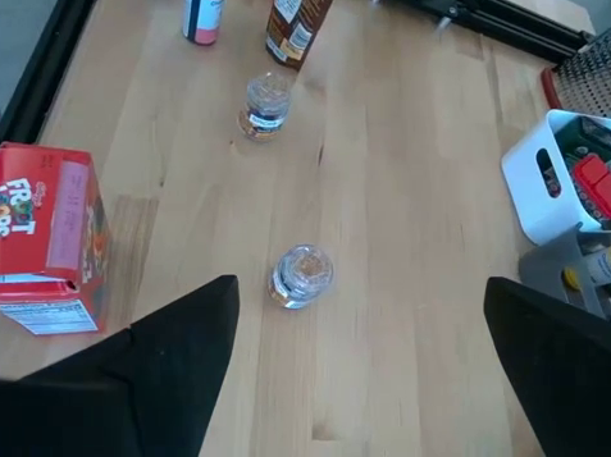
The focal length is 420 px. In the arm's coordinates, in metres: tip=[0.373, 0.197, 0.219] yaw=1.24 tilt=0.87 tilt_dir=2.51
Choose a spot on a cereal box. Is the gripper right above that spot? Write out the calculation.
Cereal box: pixel (37, 240)
Spot straight below the gripper: (238, 380)
Error right in the image ≈ -0.112 m
Error up in the image ≈ 0.043 m
Image right, in the arm's axes = (cos(yaw), sin(yaw)) = (cos(1.24), sin(1.24)) = (0.325, 0.946)
Image up, in the arm's axes = (-sin(yaw), cos(yaw)) = (-0.946, 0.325)
Move = error right * image right + error up * image up = -0.112 * (0.325, 0.946) + 0.043 * (-0.946, 0.325) = (-0.077, -0.092) m
New position = tip + move = (0.373, 0.197) + (-0.077, -0.092) = (0.296, 0.105) m
Length of the move = sqrt((-0.077)^2 + (-0.092)^2) = 0.120 m
Lined up (within 0.02 m)? 0.120 >= 0.02, so no
